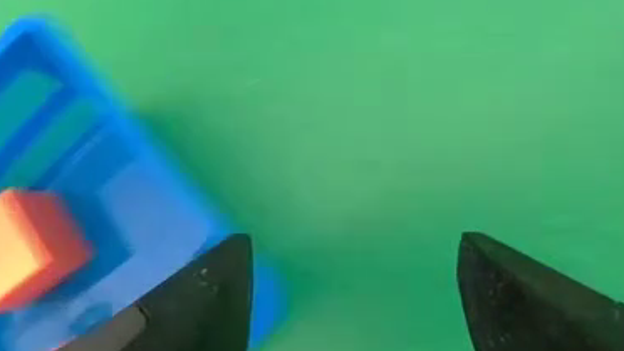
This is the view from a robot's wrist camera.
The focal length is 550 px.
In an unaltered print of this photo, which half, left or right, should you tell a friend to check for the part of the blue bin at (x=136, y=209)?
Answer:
Left.
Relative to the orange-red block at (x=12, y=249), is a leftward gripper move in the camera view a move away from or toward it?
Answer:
Toward.
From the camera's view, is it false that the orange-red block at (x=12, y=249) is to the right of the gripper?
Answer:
Yes.
